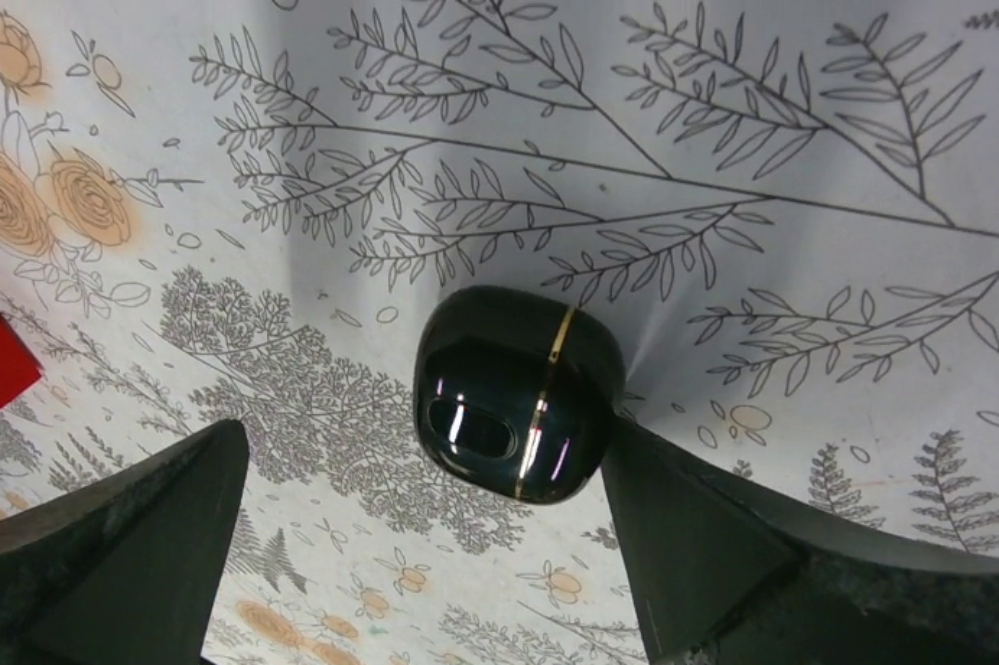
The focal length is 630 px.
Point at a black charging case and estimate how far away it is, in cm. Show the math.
Location: (520, 367)
Edges: (417, 360), (613, 426)
Size in pixels = √((613 - 417)² + (426 - 360)²) = 207 px
Actual size ≈ 4.3 cm
Distance from the camera = focal length × actual size / size in pixels = 630 × 4.3 / 207 = 13.1 cm
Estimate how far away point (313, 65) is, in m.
0.123
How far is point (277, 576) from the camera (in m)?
0.283
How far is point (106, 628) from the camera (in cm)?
8.5
